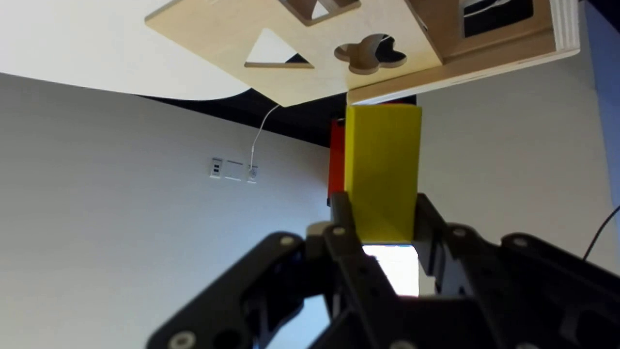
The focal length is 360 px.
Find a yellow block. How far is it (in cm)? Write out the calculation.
Pixel: (381, 131)
Opposite edges: (379, 243), (384, 105)
Size in pixels = √((384 − 379)² + (243 − 105)²) = 138 px
Actual size ≈ 6.2 cm
Depth = focal length × actual size / size in pixels = 360 × 6.2 / 138 = 16.2 cm
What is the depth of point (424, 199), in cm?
15.6
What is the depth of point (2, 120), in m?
1.688
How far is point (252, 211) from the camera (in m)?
2.326
